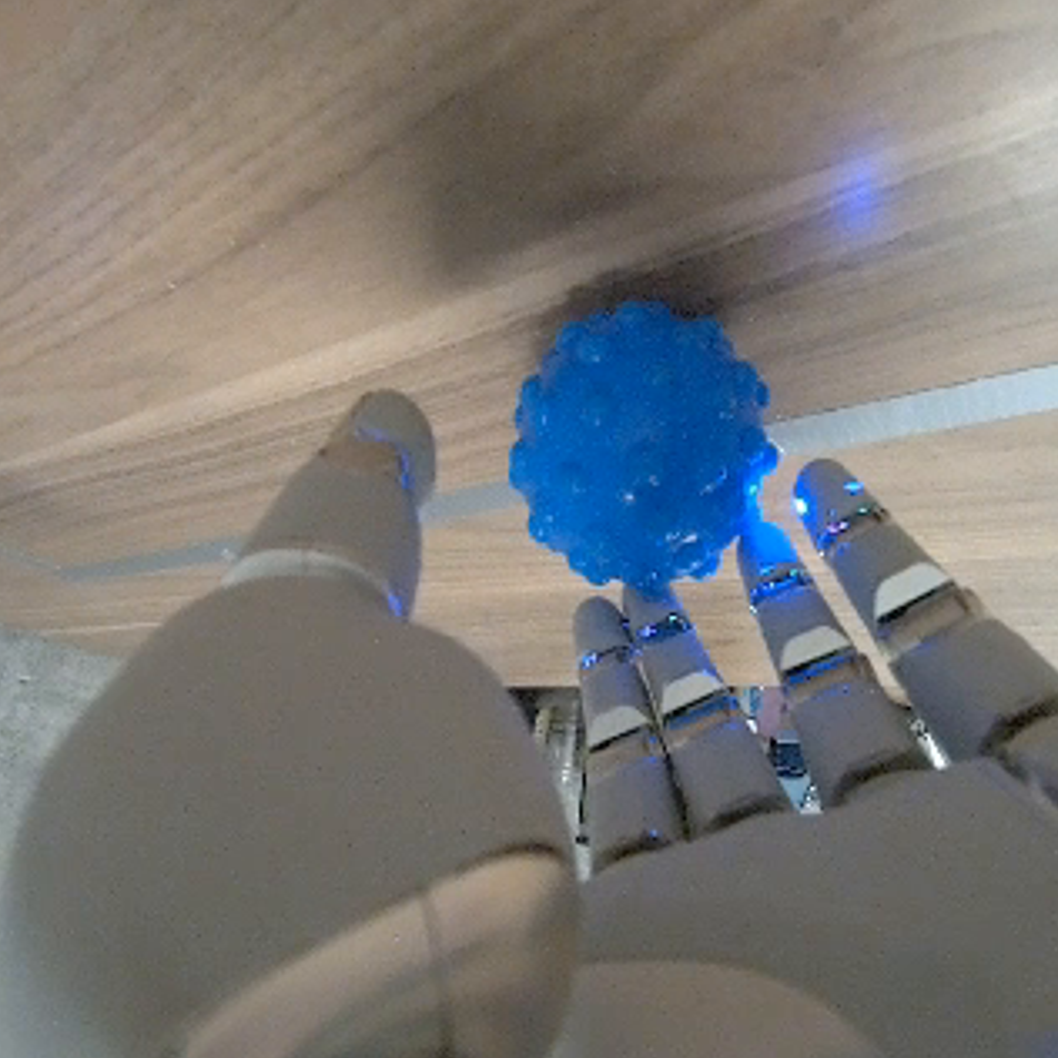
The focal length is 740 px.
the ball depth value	16.5 centimetres
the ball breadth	6.2 centimetres
